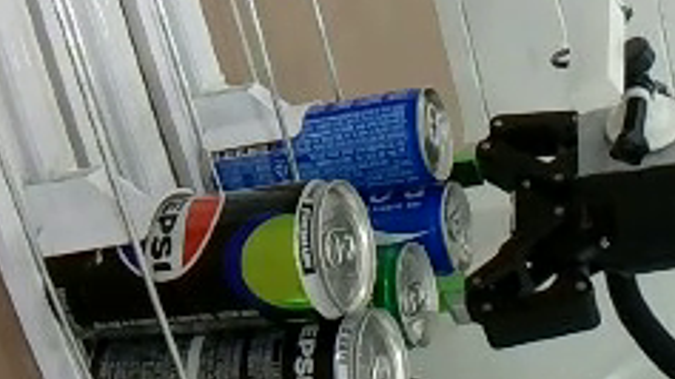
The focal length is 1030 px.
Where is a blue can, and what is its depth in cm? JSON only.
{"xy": [380, 141], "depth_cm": 52.3}
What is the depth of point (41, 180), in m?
0.42
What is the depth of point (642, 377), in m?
0.96
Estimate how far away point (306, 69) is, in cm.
72.7
